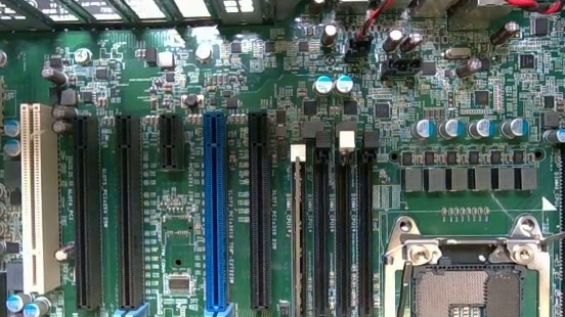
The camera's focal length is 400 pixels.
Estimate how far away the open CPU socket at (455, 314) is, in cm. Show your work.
True size ~ 7.7 cm
Endpoints: (384, 315), (550, 314)
Apparent size = sqrt((550 - 384)**2 + (315 - 314)**2) = 166 px
Distance from the camera = focal length * true size / apparent size = 400 * 7.7 / 166 = 18.6 cm
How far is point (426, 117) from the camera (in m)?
0.187
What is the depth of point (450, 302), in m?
0.186
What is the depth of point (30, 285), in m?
0.179
